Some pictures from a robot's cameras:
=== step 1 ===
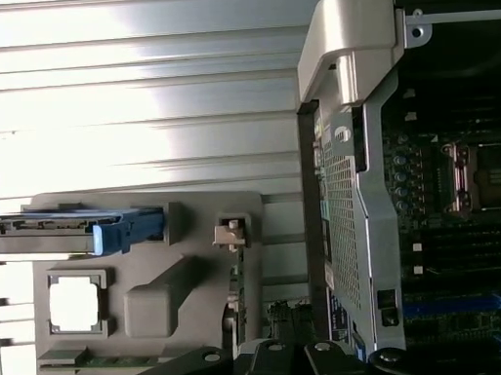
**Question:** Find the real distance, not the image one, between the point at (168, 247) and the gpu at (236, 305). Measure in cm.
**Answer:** 11.0 cm

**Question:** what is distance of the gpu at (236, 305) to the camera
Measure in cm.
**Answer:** 28.6 cm

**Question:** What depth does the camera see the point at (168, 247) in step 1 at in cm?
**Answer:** 36.7 cm

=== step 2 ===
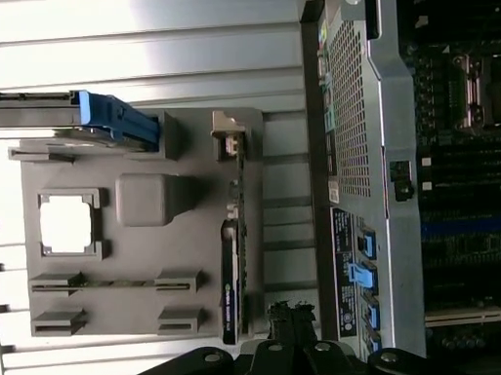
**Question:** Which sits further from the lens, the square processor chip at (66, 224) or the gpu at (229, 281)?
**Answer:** The square processor chip

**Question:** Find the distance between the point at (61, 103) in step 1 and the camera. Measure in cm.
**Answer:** 38.0 cm

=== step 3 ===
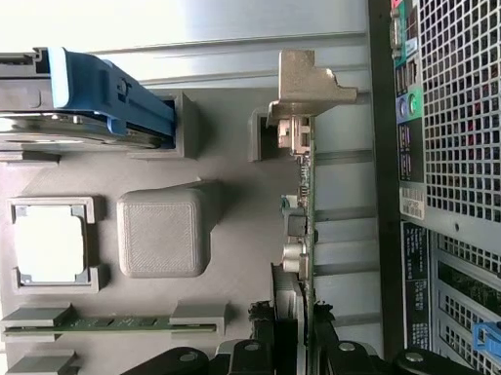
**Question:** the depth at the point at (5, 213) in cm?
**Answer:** 26.9 cm

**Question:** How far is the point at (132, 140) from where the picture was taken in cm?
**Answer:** 18.5 cm

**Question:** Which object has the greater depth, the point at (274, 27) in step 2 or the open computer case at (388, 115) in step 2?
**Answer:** The point at (274, 27) in step 2

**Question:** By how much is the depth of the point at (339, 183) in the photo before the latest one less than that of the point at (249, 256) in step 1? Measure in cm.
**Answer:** 7.1 cm

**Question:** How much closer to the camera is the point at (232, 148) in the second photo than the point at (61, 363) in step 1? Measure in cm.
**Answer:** 7.0 cm

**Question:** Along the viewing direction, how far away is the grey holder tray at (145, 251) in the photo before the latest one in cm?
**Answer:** 35.5 cm

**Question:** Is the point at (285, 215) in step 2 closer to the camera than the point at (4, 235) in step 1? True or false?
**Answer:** False

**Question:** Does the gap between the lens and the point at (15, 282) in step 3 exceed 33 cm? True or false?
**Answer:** False

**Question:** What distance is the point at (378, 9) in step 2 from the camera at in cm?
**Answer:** 19.8 cm

